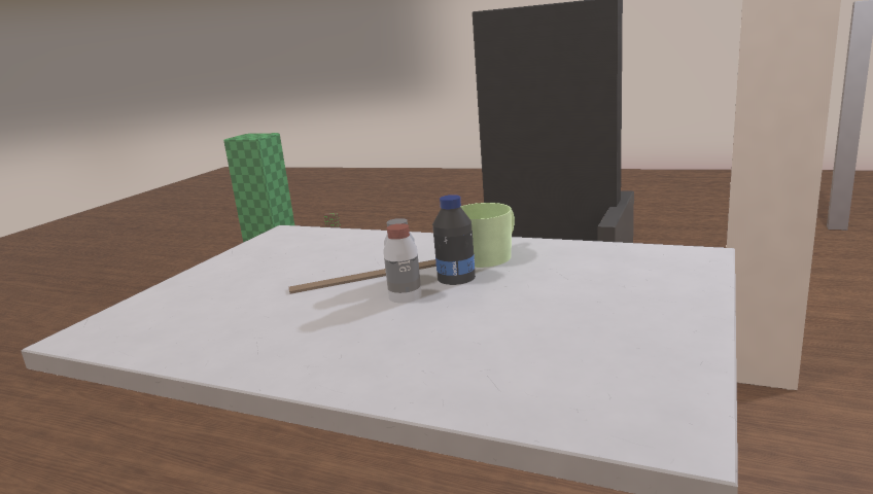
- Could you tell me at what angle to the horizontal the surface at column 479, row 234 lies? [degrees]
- around 88°
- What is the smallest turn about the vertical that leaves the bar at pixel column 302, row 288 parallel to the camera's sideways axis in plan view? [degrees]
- around 17°
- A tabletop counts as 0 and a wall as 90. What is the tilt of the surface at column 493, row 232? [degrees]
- around 88°
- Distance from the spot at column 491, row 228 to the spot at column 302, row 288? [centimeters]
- around 29.7 cm
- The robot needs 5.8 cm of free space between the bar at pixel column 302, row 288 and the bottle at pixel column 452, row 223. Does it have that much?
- no
